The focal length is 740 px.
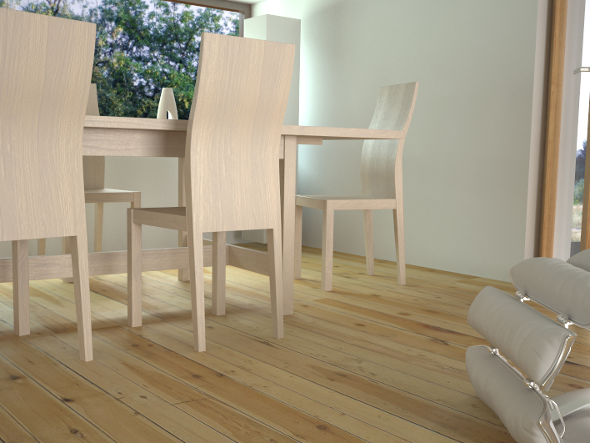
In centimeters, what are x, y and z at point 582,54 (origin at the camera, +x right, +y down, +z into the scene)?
(123, -71, 315)

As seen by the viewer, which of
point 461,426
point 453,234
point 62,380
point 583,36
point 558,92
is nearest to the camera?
point 461,426

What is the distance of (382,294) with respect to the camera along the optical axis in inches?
137

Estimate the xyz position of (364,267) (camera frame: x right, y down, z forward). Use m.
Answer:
(0.41, 0.27, 4.31)

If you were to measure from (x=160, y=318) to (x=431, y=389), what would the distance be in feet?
4.05

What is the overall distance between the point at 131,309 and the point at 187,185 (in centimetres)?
60

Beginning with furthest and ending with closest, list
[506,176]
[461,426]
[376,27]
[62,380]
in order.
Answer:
[376,27] → [506,176] → [62,380] → [461,426]

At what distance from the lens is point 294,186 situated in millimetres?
2950

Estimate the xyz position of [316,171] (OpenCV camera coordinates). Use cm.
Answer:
(15, -35, 516)

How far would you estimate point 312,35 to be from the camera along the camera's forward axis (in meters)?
5.14

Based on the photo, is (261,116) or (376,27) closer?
(261,116)

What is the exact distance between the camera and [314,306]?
10.4ft

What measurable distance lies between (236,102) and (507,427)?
135cm

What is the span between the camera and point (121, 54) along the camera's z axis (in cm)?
515

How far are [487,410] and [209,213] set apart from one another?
1078 millimetres

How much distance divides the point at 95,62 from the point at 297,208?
209 cm

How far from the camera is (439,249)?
427cm

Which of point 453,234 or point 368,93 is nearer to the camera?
point 453,234

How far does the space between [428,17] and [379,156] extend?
1.03 meters

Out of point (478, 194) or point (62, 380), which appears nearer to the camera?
point (62, 380)

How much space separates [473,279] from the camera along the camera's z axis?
3939 mm

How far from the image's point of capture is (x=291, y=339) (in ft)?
8.48

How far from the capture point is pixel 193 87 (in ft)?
18.1
